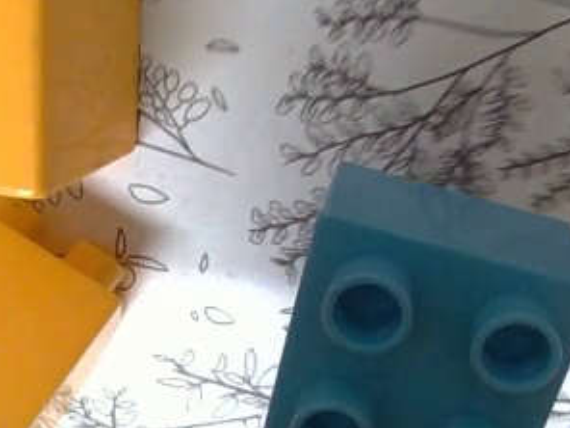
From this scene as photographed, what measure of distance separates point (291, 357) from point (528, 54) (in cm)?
5.9

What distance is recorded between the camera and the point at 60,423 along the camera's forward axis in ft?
0.47

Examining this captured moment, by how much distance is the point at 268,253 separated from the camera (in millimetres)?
126

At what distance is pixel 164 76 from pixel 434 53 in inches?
1.66

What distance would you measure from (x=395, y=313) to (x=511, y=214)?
0.075ft

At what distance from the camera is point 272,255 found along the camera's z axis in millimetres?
126

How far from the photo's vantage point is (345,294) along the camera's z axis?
0.08 m

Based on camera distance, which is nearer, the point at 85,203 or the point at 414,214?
the point at 414,214

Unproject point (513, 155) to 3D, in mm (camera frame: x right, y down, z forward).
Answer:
(36, -9, 114)

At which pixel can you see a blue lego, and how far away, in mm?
(426,369), 82 mm

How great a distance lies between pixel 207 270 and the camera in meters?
0.13

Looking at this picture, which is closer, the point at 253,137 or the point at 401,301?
the point at 401,301

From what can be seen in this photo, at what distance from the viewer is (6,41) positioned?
0.09m

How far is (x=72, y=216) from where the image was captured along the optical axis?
0.429ft

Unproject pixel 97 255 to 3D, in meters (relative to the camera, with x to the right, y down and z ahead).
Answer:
(-0.030, 0.007, 0.125)

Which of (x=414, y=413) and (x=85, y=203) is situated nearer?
(x=414, y=413)

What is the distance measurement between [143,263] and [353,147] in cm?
4.1

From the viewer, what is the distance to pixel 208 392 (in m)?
0.14
